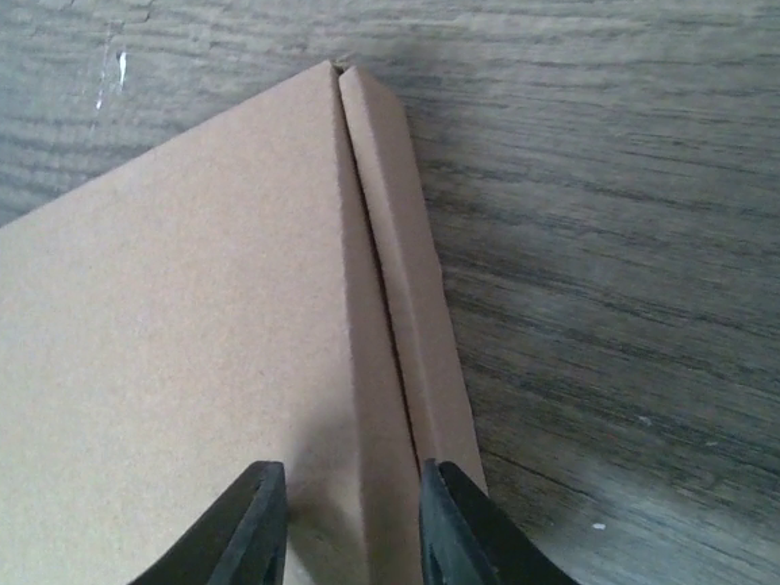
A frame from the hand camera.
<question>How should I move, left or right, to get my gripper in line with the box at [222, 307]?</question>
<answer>Easy: left.</answer>
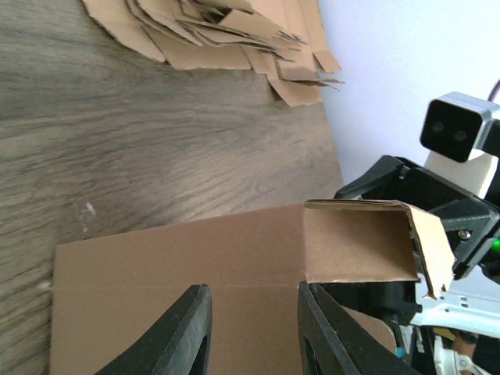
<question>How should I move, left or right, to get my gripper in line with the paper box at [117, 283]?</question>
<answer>Easy: left.</answer>
